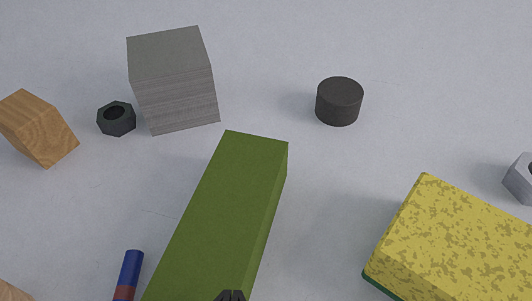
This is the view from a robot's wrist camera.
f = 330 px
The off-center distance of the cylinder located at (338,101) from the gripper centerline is 2.7 inches right.
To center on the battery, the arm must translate left.
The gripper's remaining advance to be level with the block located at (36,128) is 3.6 inches.
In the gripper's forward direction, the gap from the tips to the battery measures 1.8 inches.
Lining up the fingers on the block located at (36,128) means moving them 5.5 inches left and 2.7 inches up.
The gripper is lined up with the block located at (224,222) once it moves 0.3 inches left and 0.8 inches up.
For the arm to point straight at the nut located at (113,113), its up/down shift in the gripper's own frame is 3.2 inches up.
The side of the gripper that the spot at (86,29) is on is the left.
